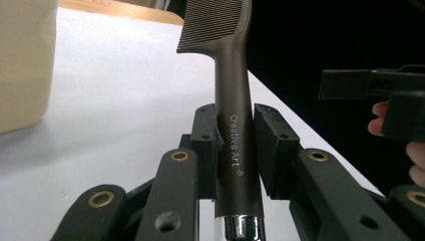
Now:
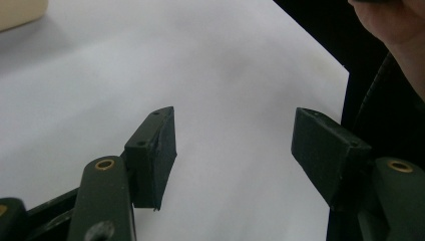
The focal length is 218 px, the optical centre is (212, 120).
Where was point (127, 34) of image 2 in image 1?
[122, 143]
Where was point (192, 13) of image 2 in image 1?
hidden
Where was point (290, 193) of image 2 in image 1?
out of view
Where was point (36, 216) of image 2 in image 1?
on the gripper
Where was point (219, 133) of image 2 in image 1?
out of view
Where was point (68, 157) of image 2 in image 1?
out of view
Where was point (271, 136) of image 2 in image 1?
out of view
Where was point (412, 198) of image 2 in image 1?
on the gripper
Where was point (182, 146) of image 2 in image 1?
out of view
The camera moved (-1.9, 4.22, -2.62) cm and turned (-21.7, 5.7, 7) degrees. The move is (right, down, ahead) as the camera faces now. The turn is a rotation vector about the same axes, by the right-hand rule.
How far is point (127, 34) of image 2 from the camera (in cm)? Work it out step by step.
In image 1: (122, 143)
Lens distortion: small
With the camera's turn undone = (122, 143) rotated by (21.7, -5.7, -7) degrees = (91, 71)
Parallax in y = 71 - 34 = 37 px
Pixels from centre = 71 - 120 = -49 px
Depth = (focal length * move down - pixels from centre * move ahead) / parallax = (218 * 4.22 - (-49) * (-2.62)) / 37 = (919.96 - 128.38) / 37 = 791.58 / 37 = 21.4 cm
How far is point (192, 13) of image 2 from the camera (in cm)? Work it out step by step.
In image 1: hidden, so can't triangulate
Depth: about 27.9 cm
